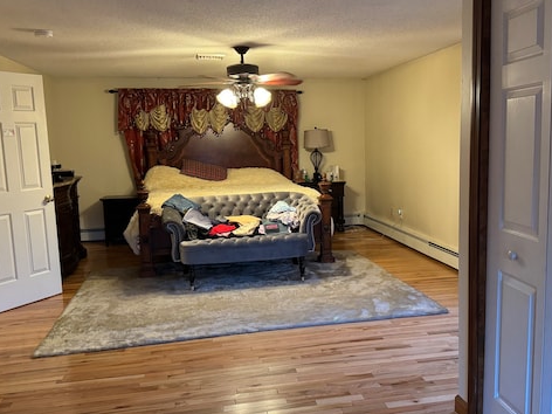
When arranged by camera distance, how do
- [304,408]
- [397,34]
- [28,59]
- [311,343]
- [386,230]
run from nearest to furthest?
[304,408], [311,343], [397,34], [28,59], [386,230]

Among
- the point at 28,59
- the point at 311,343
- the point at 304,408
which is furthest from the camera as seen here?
the point at 28,59

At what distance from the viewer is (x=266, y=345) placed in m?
3.32

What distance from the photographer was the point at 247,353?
3204mm

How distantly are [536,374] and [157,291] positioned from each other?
336 centimetres

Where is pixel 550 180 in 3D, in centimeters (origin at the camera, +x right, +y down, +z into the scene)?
(99, -9, 174)

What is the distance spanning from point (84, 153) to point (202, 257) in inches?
125

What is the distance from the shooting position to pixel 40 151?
14.5ft

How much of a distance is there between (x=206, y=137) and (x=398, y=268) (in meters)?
3.25

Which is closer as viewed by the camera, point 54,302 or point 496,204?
point 496,204

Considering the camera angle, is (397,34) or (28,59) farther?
(28,59)

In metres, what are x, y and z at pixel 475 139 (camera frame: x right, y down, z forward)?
(0.87, -0.29, 2.12)

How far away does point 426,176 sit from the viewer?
5.51 meters

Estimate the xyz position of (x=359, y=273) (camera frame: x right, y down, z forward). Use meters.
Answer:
(0.84, 0.66, 4.91)

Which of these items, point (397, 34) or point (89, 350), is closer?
point (89, 350)

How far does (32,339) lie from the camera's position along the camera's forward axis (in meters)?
3.58

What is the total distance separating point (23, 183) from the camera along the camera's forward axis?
431 centimetres

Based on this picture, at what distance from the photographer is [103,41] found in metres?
4.25

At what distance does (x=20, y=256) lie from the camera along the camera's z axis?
4296mm

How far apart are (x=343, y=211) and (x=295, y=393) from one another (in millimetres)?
4734

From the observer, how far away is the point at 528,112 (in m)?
1.85

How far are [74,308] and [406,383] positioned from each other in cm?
278

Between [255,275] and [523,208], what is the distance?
3.30 m
